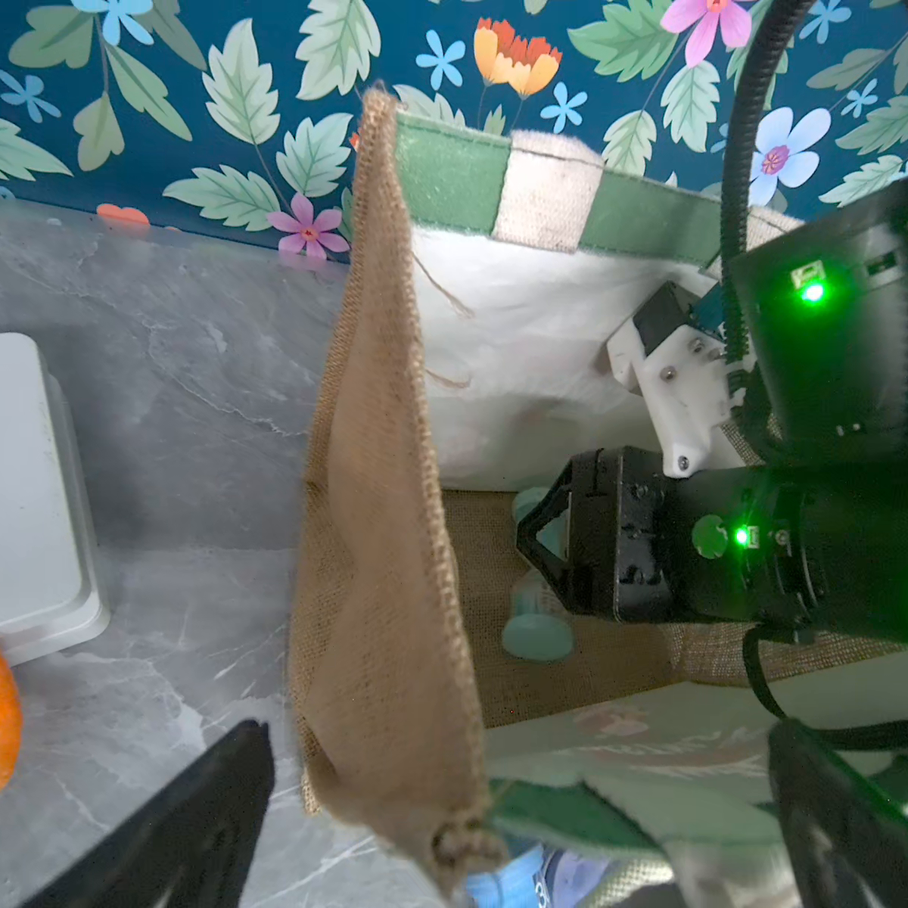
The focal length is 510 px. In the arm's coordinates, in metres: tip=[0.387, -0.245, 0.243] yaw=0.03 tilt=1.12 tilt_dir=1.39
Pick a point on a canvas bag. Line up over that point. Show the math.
Canvas bag: pixel (514, 247)
Spot straight below the gripper: (357, 800)
Offset right in the picture ≈ 0.001 m
Offset up in the picture ≈ 0.163 m
Picture right, in the arm's axes = (cos(yaw), sin(yaw)) = (cos(0.03), sin(0.03)) = (1.000, 0.030)
Picture up, in the arm's axes = (-sin(yaw), cos(yaw)) = (-0.030, 1.000)
Move = offset right × picture right + offset up × picture up = 0.001 × (1.000, 0.030) + 0.163 × (-0.030, 1.000) = (-0.004, 0.163) m
Goal = tip + move = (0.387, -0.245) + (-0.004, 0.163) = (0.383, -0.082) m
Distance to move = √((-0.004)² + 0.163²) = 0.163 m
Lined up before the move (within 0.02 m)? 0.163 ≥ 0.02, so no
